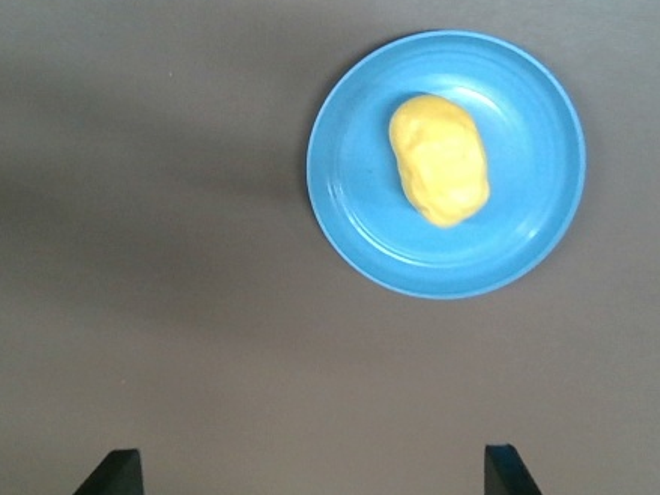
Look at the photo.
Question: In this picture, how far from the camera is the spot at x=18, y=143?
Answer: It's 47.8 centimeters away.

Question: How far away does the spot at x=77, y=453 sit from the point where this was shot?
Answer: I'd estimate 59.5 centimeters.

Question: Find the depth of the spot at x=529, y=115.
Answer: I'd estimate 40.4 centimeters.

Question: What's the distance to the plate seen at x=357, y=169 from the camera position?
Answer: Around 43.7 centimeters.

Question: what is distance of the potato seen at x=439, y=158 to the camera
Answer: Roughly 38.4 centimeters.

Question: depth of the spot at x=148, y=345
Answer: I'd estimate 53.4 centimeters.

Question: From where this photo was taken, how far away is the spot at x=47, y=435?
Answer: The camera is 59.3 centimeters from the spot at x=47, y=435.

Question: Depth of the spot at x=36, y=252 from the viewer?
Answer: Its depth is about 51.7 centimeters.

